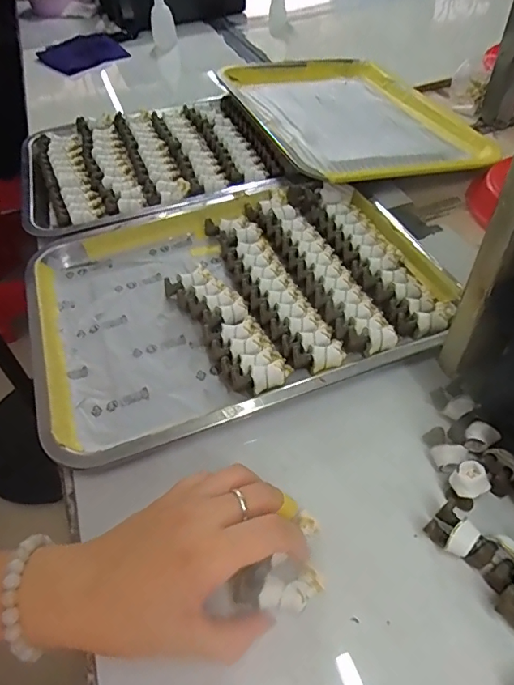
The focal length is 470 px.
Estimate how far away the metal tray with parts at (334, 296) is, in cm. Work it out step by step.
Edges: (38, 414), (459, 285)
Real size ≈ 39.9 cm
Size in the image = √((459 − 38)² + (414 − 285)²) = 440 px
Depth = focal length × real size ÷ size in the image = 470 × 39.9 ÷ 440 = 42.6 cm
